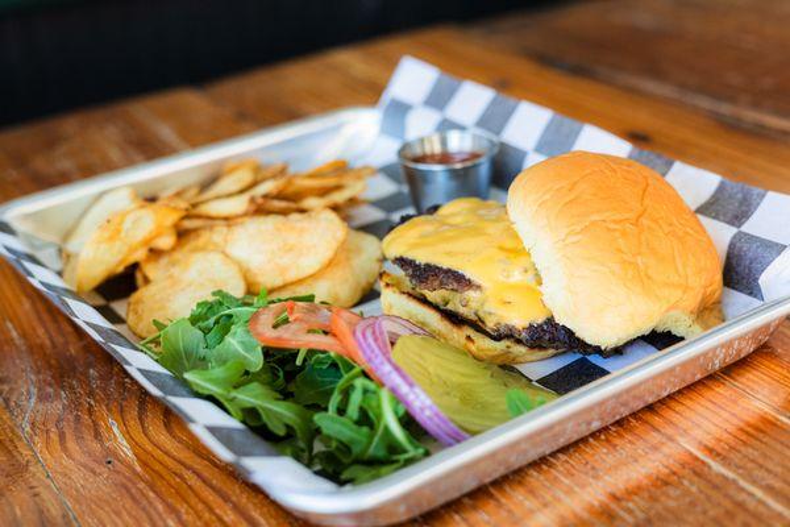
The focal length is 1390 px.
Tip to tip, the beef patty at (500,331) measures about 10.4 cm.
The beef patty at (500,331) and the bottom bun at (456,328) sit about 2.8 cm from each other.
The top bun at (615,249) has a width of 10.3 cm.
